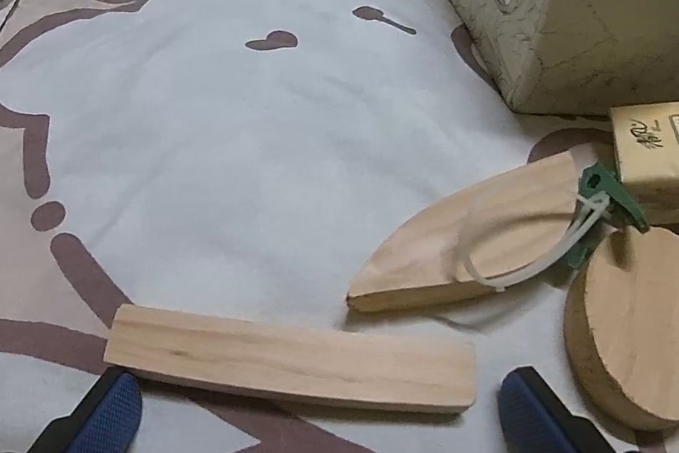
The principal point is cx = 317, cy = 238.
in camera coordinates (x right, y down, z forward), what is the position of the round wooden disc? use millimeters. -> [100, 23, 98]
